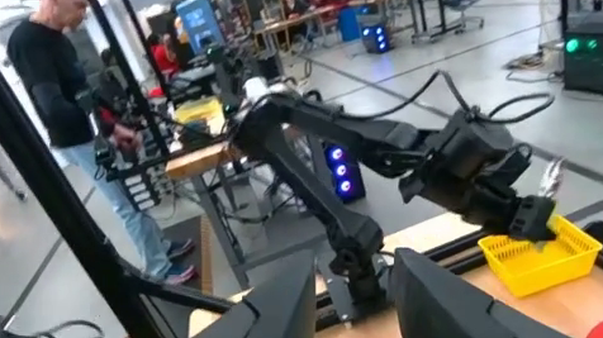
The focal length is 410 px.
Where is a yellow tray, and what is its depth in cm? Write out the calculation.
Pixel: (530, 269)
Endpoints: (493, 270), (592, 237)
Apparent span = sqrt((592 - 493)^2 + (270 - 237)^2) = 104 px
True span ≈ 16.1 cm
Depth = focal length * true span / apparent span = 410 * 16.1 / 104 = 63.5 cm
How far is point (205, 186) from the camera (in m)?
1.888
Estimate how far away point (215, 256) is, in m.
2.559
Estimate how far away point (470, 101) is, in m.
3.746
